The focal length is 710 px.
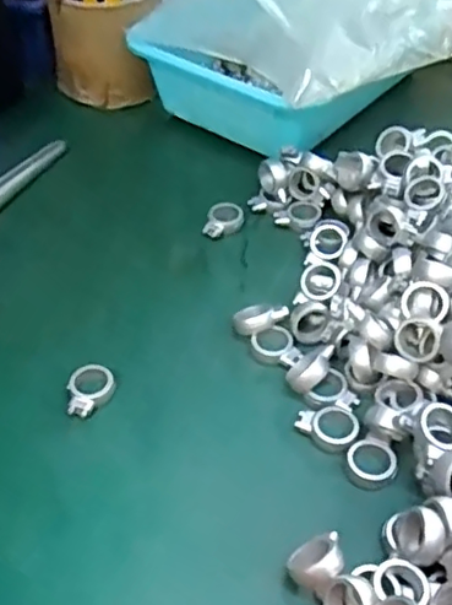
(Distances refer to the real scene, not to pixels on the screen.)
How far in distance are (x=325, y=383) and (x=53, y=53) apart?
416 mm

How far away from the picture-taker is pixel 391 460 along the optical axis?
1.217 feet

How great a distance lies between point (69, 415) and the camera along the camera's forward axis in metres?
0.397

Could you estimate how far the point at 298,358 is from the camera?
42.5cm

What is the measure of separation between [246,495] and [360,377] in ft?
0.318

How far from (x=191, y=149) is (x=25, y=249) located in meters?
0.176

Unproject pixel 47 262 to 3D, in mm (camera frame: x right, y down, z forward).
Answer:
(-125, -28, 493)

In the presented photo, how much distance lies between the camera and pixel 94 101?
24.81 inches

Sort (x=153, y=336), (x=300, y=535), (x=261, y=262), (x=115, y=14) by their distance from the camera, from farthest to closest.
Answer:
(x=115, y=14) → (x=261, y=262) → (x=153, y=336) → (x=300, y=535)

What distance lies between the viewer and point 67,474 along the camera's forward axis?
0.371 meters

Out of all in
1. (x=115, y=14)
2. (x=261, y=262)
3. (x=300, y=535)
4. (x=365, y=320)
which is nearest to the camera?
(x=300, y=535)

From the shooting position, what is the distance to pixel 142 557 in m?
0.342

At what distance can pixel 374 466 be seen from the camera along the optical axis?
0.371m

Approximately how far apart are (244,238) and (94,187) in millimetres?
135

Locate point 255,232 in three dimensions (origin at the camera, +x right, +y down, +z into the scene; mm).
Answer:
(21, -51, 521)

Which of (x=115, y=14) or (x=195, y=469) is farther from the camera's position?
(x=115, y=14)

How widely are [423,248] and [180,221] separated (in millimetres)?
178

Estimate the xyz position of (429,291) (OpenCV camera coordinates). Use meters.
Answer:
(0.115, -0.006, 0.406)

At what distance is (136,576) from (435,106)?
506 millimetres

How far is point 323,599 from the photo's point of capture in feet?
1.046

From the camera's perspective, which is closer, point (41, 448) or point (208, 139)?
point (41, 448)

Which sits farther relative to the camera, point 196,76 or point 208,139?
point 208,139

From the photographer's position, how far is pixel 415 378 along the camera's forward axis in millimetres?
398
